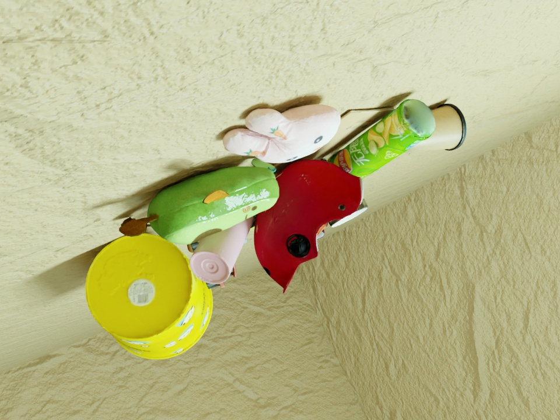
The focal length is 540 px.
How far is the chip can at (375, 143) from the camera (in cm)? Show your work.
Edges: (344, 170), (428, 106)
Actual span parallel to the image plane ≈ 18.3 cm
Span in the image = sqrt((428 - 344)^2 + (170 - 106)^2) = 106 px
Depth = focal length * actual span / span in the image = 540 * 18.3 / 106 = 93.2 cm
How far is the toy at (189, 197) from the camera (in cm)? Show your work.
Edges: (122, 233), (275, 169)
Actual span parallel to the image plane ≈ 23.9 cm
Span in the image = sqrt((275 - 122)^2 + (233 - 169)^2) = 166 px
Depth = focal length * actual span / span in the image = 540 * 23.9 / 166 = 77.7 cm
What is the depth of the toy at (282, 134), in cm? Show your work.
Edges: (222, 138), (337, 130)
Actual span parallel to the image plane ≈ 14.6 cm
Span in the image = sqrt((337 - 222)^2 + (138 - 130)^2) = 115 px
Depth = focal length * actual span / span in the image = 540 * 14.6 / 115 = 68.6 cm
